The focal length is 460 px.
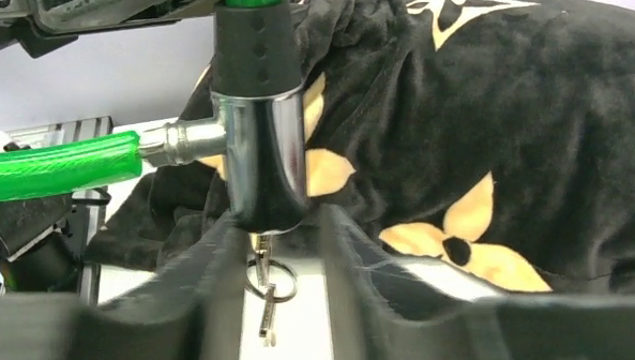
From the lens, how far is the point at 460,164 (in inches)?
16.66

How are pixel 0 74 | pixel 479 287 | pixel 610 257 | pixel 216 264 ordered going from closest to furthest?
pixel 216 264, pixel 610 257, pixel 479 287, pixel 0 74

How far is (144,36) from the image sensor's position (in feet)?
2.121

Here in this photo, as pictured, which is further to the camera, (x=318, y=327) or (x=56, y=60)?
(x=56, y=60)

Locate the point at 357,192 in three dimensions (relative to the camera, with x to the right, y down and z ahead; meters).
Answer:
(0.037, 0.011, 0.445)

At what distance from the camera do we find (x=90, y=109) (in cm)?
69.3

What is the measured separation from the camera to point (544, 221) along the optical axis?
1.388ft

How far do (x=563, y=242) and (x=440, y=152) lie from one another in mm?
131

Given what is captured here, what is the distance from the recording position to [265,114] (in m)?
0.102

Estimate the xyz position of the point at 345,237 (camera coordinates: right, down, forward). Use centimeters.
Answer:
(0.6, 1.4, 11.3)

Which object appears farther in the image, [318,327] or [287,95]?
[318,327]

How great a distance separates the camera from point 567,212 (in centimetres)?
41.4

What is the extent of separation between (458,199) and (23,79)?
0.610m

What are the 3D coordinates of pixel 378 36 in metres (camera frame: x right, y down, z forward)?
(0.058, -0.137, 0.441)

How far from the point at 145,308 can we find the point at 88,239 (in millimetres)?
500

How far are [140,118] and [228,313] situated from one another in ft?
2.296

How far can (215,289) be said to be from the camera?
0.267 ft

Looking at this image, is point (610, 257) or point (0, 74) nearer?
point (610, 257)

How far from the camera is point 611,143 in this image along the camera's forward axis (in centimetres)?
39.4

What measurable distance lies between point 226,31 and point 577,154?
0.387 meters

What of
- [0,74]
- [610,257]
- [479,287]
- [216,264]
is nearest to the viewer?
[216,264]

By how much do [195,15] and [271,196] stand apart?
2.80 inches

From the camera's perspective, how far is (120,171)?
11.0 cm
